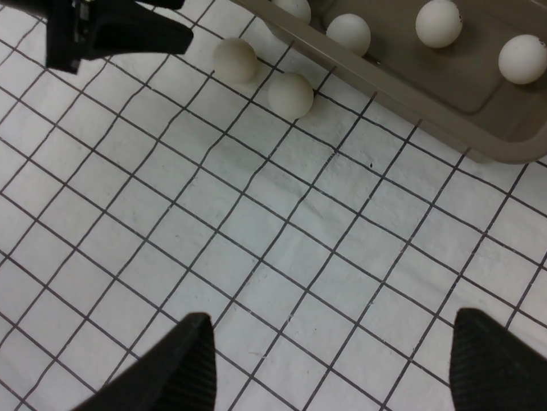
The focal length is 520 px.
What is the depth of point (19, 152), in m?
0.479
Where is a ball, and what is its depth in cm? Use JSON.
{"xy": [524, 52], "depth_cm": 43.1}
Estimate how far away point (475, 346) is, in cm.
10.1
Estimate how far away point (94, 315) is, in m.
0.430
